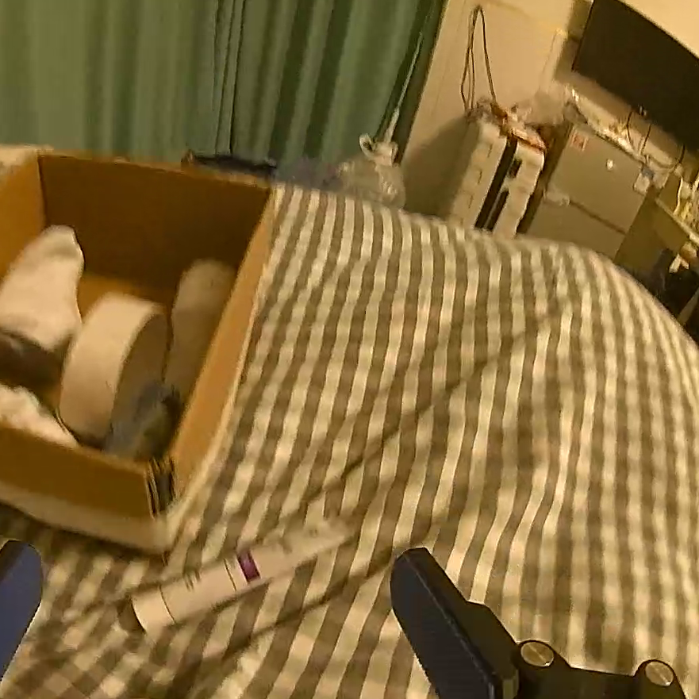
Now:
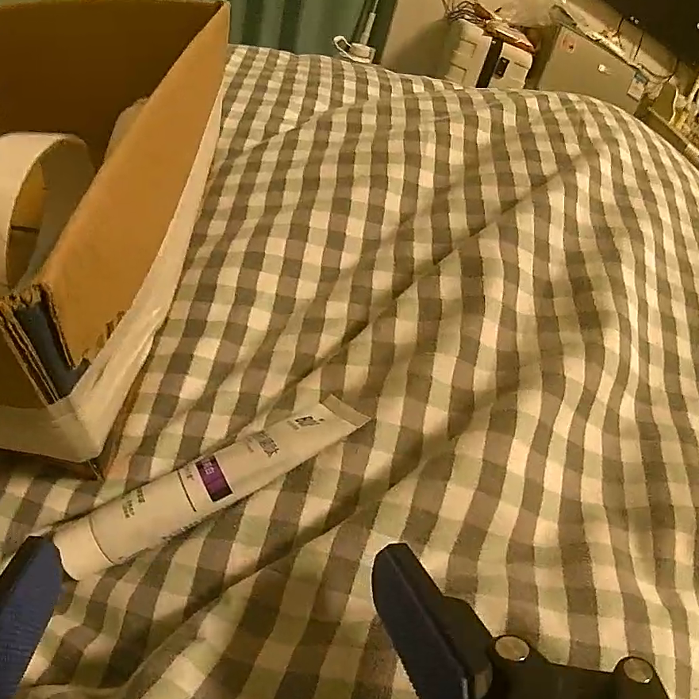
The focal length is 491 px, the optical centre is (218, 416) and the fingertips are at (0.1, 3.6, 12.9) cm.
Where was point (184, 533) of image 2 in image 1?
[226, 603]
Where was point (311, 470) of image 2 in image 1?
[314, 565]
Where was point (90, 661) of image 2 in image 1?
[157, 684]
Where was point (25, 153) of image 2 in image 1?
[125, 321]
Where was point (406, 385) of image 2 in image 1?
[384, 509]
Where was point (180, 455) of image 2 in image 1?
[223, 548]
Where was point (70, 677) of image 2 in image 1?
[143, 694]
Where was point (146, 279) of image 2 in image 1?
[213, 431]
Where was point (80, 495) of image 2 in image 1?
[150, 572]
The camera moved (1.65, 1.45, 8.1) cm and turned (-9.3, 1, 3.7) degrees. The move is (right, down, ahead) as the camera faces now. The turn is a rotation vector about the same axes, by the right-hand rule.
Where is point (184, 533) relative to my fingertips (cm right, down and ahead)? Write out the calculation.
Match in image 1: (226, 603)
Lens distortion: too large to triangulate
Depth by eye ~ 16.2 cm
Right of the camera ~ -1.2 cm
Down from the camera ~ 4.0 cm
From the fingertips = (right, down, depth) - fingertips = (-1.2, 4.0, 16.2) - (0.1, 3.6, 12.9) = (-1.3, 0.4, 3.3) cm
Would the fingertips close on that exact spot? no
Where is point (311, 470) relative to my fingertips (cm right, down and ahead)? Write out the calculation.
Match in image 1: (314, 565)
Lens distortion: small
Without the rotation = (314, 565) rotated by (9.3, -1, -3.7) degrees = (309, 475)
Disparity in y = 475 - 470 = 5 px, too small to triangulate
Depth by eye ~ 16.1 cm
Right of the camera = (x - centre x) * depth / focal length = (311 - 218) * 16.1 / 491 = 3.0 cm
Down from the camera = (y - centre y) * depth / focal length = (470 - 416) * 16.1 / 491 = 1.8 cm
From the fingertips = (right, down, depth) - fingertips = (3.0, 1.8, 16.1) - (0.1, 3.6, 12.9) = (2.9, -1.8, 3.2) cm
Would the fingertips close on that exact spot? no
